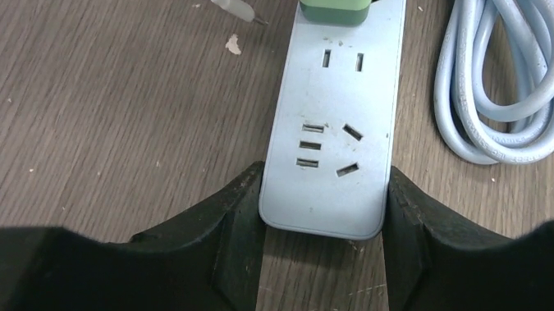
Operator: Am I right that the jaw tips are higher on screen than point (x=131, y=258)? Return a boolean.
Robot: True
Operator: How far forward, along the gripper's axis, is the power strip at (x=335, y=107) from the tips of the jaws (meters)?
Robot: 0.007 m
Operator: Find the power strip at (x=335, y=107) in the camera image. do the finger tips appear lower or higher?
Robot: Lower
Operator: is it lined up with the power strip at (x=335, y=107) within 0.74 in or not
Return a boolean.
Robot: False
